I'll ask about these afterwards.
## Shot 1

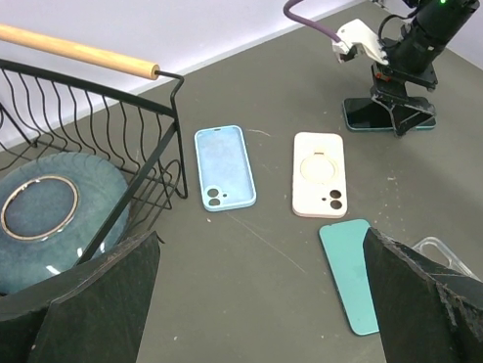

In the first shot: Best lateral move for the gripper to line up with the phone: right.
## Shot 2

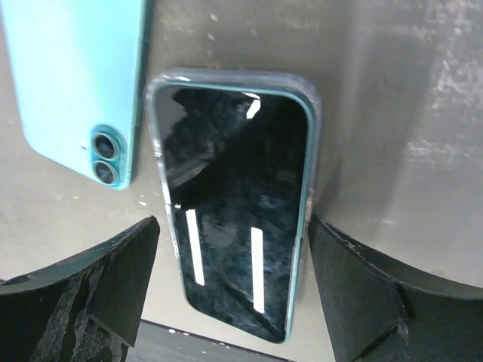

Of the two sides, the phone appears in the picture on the left.
